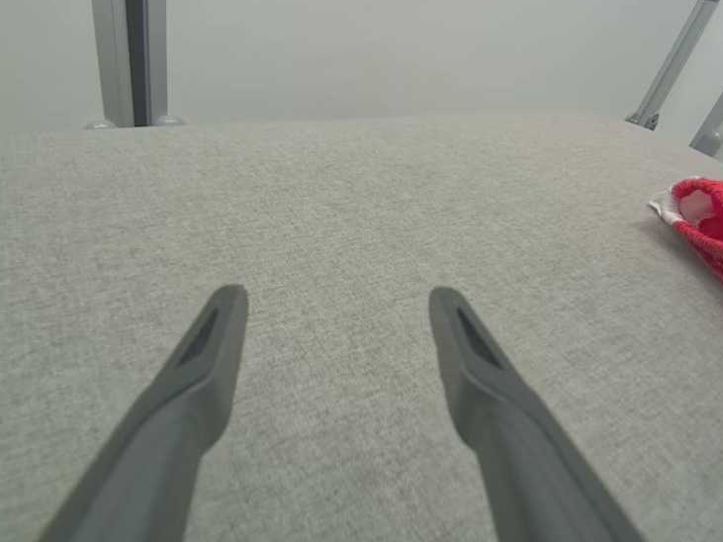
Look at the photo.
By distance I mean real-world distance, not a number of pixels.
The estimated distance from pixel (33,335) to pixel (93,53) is 45.8cm.
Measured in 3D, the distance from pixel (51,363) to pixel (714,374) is 22.1cm.
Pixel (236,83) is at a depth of 58.3cm.
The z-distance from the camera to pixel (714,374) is 17.8cm.
